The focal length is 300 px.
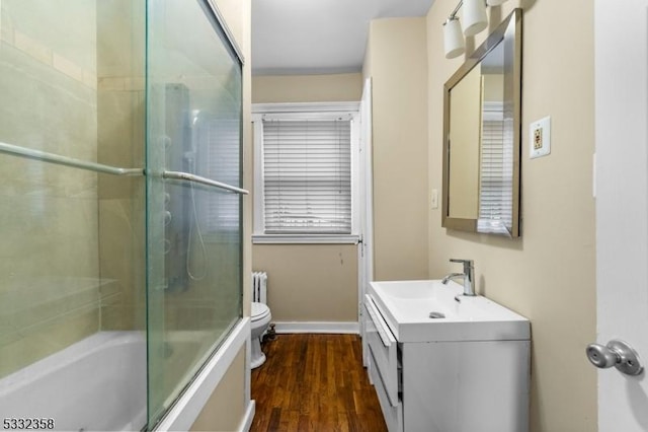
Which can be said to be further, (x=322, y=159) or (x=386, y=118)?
(x=322, y=159)

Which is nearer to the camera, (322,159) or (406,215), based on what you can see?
(406,215)

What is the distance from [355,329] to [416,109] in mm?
2007

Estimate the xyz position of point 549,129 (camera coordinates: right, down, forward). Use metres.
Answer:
(0.74, -0.28, 0.98)

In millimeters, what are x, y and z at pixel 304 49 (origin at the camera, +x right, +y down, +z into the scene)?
(-162, -1368, 2445)

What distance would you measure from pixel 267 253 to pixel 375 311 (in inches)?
66.1

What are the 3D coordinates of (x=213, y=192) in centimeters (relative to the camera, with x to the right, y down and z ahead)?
(-49, -11, 132)

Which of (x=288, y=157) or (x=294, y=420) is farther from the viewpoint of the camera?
(x=288, y=157)

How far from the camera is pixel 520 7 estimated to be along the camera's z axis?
3.62ft

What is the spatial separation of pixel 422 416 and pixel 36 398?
52.4 inches

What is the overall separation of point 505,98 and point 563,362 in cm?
96

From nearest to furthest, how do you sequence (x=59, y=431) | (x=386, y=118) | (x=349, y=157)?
1. (x=59, y=431)
2. (x=386, y=118)
3. (x=349, y=157)

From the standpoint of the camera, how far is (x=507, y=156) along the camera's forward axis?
1190mm

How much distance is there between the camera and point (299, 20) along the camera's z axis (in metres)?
2.08

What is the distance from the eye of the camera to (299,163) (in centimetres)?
290

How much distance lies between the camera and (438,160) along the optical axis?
1.88m

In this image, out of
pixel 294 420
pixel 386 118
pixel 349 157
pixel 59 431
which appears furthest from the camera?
pixel 349 157

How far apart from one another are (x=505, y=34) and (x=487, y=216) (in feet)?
2.40

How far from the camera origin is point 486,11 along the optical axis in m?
1.27

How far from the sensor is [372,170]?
2.07 meters

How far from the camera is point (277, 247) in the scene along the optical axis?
2.89 metres

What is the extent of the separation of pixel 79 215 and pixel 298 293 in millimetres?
1971

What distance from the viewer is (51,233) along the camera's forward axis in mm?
1124
